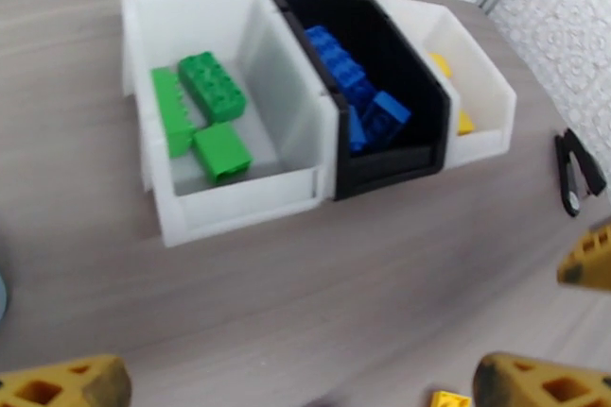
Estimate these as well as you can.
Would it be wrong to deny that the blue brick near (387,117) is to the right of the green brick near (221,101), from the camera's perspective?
yes
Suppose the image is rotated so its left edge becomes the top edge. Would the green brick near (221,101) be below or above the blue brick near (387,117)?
above
